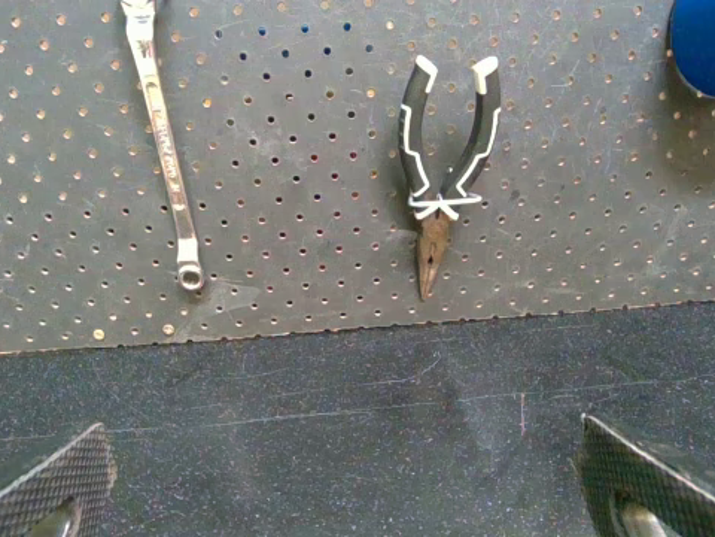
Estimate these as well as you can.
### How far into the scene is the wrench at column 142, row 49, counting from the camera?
Roughly 27.4 cm.

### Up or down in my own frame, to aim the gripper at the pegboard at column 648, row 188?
Down.

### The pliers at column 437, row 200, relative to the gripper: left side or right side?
Right.

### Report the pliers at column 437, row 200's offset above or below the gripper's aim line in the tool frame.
Down: 2.6 cm.

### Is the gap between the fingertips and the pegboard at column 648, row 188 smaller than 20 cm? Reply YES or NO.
NO.

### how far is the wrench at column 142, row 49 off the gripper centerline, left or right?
Left: 12.4 cm.

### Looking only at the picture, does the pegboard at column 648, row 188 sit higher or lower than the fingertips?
Higher.

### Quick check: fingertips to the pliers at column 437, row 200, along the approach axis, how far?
Roughly 23.6 cm.

